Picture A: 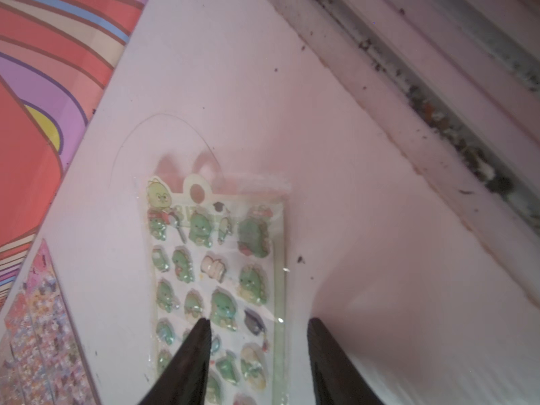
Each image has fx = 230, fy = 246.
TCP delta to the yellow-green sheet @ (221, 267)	22 mm left, 1 mm up and 35 mm forward
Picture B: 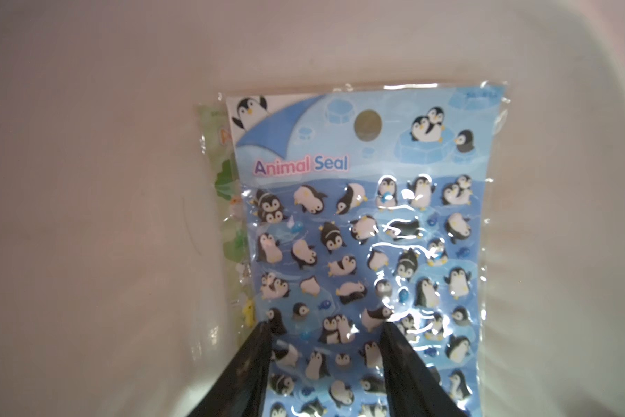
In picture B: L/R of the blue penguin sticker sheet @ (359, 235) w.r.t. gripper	right
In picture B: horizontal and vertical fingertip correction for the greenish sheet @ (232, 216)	40 mm left and 39 mm up
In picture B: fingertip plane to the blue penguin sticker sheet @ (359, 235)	22 mm
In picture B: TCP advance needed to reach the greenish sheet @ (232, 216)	25 mm
